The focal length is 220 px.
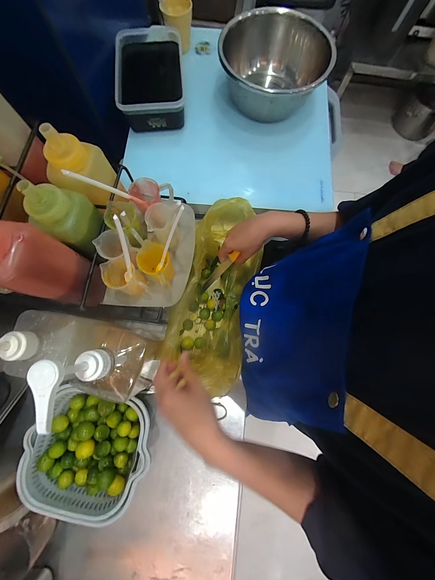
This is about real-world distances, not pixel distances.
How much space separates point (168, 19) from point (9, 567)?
1229 millimetres

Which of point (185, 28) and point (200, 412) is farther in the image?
point (185, 28)

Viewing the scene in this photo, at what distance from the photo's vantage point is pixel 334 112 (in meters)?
0.66

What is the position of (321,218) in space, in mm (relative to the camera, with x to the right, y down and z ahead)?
(182, -126, 387)

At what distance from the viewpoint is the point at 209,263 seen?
53.3cm

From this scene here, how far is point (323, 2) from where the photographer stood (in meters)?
1.09

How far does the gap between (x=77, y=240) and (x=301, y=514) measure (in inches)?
18.77

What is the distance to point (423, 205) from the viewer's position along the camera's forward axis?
0.653 feet

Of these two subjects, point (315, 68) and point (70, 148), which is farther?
point (315, 68)

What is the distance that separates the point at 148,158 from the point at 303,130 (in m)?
0.41

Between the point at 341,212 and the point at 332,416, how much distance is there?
12.74 inches

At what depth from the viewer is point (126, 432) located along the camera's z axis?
41.6cm

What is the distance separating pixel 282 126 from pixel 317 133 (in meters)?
0.09

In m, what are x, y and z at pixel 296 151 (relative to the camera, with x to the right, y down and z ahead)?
(0.208, -0.367, 0.585)

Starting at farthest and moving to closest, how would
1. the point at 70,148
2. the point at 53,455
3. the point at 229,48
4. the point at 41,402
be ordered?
the point at 229,48 > the point at 53,455 > the point at 70,148 > the point at 41,402

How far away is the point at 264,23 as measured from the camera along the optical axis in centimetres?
53.9

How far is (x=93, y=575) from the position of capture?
1.359ft

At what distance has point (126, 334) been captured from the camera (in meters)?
0.46

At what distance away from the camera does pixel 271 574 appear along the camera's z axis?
1.08m

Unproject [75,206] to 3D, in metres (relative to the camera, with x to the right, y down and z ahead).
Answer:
(-0.214, -0.126, 0.333)

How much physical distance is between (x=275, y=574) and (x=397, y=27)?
2.73 metres

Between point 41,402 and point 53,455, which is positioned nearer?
point 41,402

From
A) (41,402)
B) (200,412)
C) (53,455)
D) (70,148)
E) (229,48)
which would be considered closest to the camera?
(41,402)
